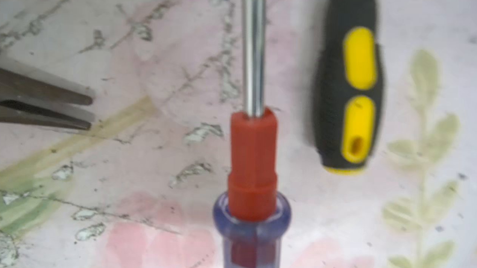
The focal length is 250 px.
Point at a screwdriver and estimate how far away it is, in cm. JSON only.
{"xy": [350, 75], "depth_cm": 9.0}
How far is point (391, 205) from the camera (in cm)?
13.3
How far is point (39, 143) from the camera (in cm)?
11.1
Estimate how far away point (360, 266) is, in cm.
14.3
